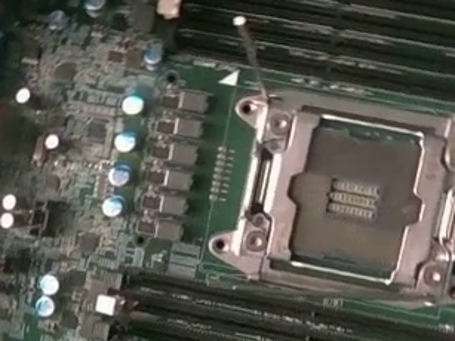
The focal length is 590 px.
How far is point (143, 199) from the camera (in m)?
0.239
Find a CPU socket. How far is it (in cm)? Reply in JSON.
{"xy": [357, 190], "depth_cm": 23.0}
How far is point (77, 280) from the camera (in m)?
0.244
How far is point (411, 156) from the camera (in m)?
0.227
